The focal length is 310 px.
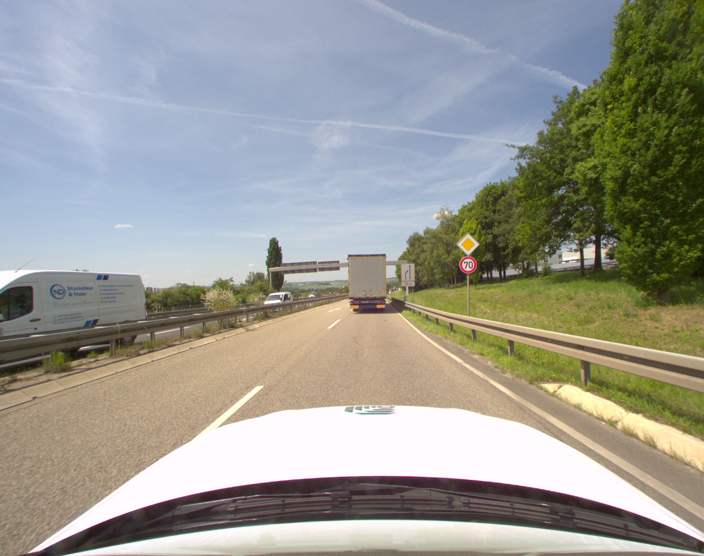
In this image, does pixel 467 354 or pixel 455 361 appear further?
pixel 467 354

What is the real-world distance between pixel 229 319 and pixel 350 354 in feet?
25.2

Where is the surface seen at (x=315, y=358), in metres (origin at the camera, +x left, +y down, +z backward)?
(0.82, 1.83, -7.05)

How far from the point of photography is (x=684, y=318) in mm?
7018

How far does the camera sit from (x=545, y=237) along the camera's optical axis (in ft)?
63.0

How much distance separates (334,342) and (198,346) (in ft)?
13.4

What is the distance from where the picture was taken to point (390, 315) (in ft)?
61.5

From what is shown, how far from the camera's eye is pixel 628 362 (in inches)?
127

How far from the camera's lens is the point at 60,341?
6090 millimetres

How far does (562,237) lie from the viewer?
1928 centimetres

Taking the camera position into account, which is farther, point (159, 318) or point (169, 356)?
point (159, 318)

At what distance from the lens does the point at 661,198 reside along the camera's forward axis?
7.79 metres

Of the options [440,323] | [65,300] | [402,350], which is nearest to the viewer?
[402,350]

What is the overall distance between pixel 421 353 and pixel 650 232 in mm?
7098

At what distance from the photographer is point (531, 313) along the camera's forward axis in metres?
11.9

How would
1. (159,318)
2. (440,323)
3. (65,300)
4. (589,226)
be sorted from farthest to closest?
(589,226) → (440,323) → (159,318) → (65,300)

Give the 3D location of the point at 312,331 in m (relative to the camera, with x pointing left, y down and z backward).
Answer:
(1.50, 2.06, -12.01)

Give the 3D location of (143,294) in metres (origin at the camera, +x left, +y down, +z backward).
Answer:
(7.33, 0.61, -11.22)

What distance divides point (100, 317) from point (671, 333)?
1481cm

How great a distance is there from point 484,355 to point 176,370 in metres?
6.50

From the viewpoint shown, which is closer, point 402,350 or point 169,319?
point 402,350

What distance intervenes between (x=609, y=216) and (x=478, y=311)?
8.87 metres

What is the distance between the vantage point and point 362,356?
7.10 m
